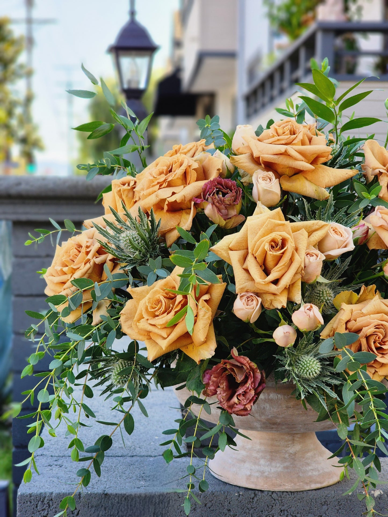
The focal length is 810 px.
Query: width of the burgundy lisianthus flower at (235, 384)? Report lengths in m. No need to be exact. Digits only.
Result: 0.06
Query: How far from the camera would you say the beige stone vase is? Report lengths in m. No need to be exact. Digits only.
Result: 1.05
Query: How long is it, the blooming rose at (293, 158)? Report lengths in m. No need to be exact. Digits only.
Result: 0.13
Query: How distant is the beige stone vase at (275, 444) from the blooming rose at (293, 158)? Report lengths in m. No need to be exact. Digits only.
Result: 0.37
